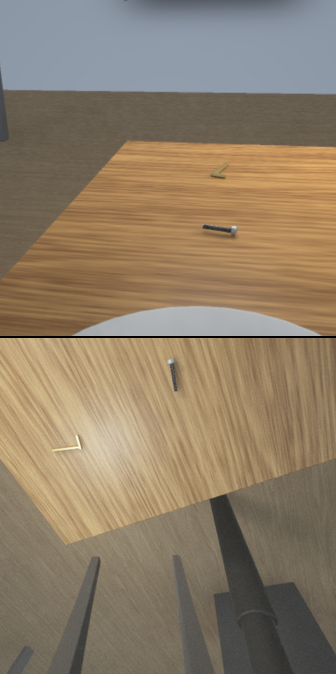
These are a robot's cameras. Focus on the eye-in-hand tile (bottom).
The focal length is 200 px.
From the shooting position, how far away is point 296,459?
330 mm

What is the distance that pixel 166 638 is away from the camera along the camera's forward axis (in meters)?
1.819

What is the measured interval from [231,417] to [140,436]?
0.143 metres

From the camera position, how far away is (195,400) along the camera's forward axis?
299 mm

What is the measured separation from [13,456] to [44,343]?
205mm

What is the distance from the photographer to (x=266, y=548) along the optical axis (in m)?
1.253

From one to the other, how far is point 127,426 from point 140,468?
0.240 feet

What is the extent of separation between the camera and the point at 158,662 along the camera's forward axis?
2.039m

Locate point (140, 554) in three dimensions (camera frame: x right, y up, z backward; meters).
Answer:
(-0.191, -0.332, -1.366)

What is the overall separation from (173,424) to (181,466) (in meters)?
0.070

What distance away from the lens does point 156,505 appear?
388 millimetres

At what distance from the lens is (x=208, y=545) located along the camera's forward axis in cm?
128.1

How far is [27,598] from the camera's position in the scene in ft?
5.791

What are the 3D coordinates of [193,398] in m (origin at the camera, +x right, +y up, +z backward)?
(0.036, 0.159, -0.297)

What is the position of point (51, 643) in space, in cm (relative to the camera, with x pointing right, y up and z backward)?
(-131.6, -154.3, -211.5)

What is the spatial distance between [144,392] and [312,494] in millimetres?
1088

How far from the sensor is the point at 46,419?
0.324 metres

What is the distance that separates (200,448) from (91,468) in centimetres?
19.9
